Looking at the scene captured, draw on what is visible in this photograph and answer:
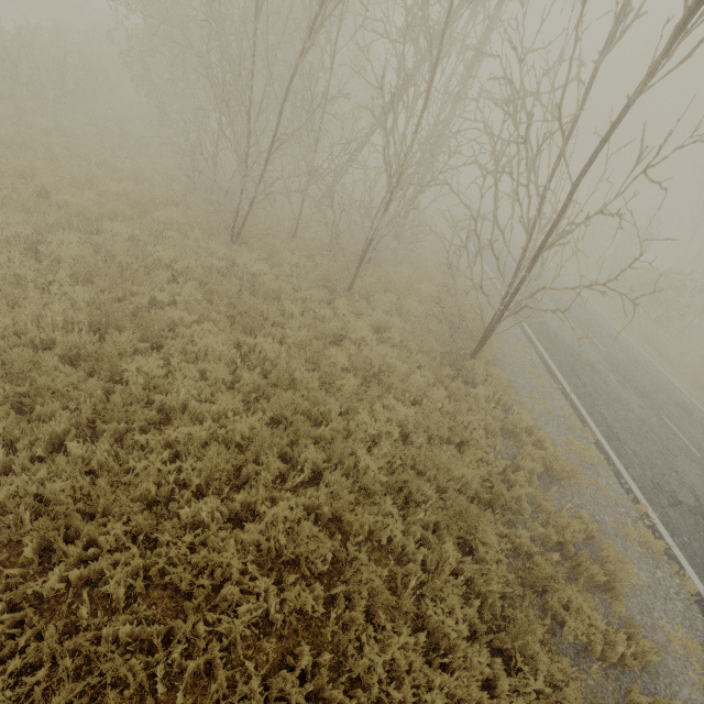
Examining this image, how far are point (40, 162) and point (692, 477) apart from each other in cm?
1867

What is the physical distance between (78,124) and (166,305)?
383 inches

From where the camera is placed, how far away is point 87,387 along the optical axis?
5.05m

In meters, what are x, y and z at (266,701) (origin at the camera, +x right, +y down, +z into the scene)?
(-0.87, 3.55, 3.58)

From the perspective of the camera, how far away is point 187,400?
560cm

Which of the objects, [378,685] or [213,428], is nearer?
[378,685]

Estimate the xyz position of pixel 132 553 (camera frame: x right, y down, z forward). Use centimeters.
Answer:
(-241, 222, 387)

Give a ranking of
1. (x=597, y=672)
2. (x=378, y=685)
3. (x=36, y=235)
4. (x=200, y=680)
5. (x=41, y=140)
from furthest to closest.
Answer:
(x=41, y=140), (x=36, y=235), (x=597, y=672), (x=378, y=685), (x=200, y=680)

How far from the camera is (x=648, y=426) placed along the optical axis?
10344 mm

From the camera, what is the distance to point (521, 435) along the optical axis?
786cm

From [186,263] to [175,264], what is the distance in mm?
259

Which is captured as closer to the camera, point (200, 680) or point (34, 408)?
point (200, 680)

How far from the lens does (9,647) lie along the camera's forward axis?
3.05 m

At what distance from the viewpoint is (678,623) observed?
5.85 meters

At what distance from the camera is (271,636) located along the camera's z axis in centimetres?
398

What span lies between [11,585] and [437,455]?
5.64 meters

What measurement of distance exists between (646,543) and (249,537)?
7703 mm

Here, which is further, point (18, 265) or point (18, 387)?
point (18, 265)

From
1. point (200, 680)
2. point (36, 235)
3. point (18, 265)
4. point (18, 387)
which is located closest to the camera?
point (200, 680)

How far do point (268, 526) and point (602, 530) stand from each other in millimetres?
6461

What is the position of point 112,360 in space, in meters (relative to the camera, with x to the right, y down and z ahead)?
(-3.69, 0.13, 5.43)

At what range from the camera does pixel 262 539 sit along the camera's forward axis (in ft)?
14.7
